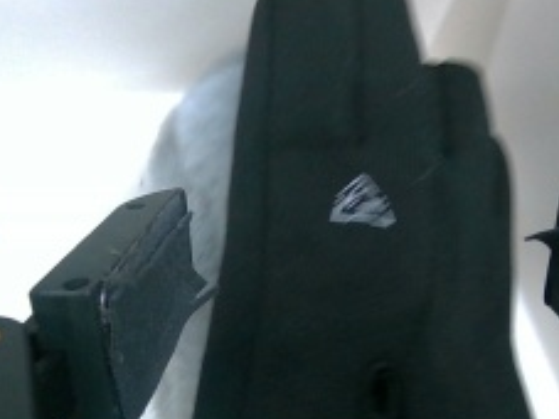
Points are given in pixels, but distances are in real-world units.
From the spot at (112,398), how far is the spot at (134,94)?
Approximately 196 mm

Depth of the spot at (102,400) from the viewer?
Approximately 77 mm

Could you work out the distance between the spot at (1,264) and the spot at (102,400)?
Approximately 166 mm

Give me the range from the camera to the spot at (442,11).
Approximately 247 mm

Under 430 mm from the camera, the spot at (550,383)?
Yes

